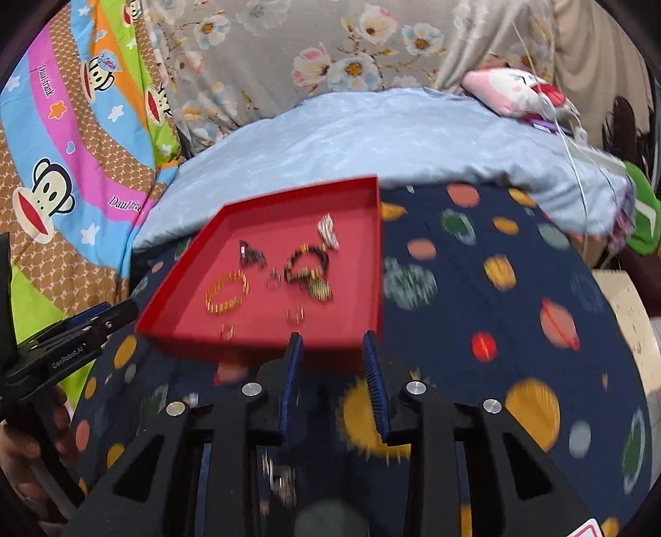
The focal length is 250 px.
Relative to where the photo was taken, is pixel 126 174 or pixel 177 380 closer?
pixel 177 380

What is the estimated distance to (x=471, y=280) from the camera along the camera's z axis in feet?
0.710

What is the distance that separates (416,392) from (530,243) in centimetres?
26.7

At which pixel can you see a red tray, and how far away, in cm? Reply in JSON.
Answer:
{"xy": [355, 298], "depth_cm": 23.5}

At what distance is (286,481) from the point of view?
13.3cm

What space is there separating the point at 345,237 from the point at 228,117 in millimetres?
1051

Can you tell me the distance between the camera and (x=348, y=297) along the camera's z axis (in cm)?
23.9

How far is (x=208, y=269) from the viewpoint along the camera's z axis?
1.082ft

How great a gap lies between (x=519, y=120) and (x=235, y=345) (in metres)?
0.944

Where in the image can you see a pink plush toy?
(516,91)

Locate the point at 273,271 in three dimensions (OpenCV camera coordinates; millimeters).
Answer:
(-68, -8, 291)

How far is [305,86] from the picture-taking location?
2.795 ft

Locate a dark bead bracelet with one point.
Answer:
(307,264)

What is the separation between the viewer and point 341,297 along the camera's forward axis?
0.790 feet

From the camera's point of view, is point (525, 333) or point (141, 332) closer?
point (525, 333)

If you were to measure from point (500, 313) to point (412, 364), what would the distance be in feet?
0.302

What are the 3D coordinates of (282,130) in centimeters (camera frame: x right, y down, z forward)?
(-17.4, -51.9, 78.3)

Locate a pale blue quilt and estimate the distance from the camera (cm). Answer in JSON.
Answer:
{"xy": [393, 136], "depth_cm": 48.2}

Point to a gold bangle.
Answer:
[227, 293]

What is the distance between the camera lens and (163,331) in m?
0.243

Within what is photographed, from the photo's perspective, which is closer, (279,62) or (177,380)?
(177,380)

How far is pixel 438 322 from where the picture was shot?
196 millimetres
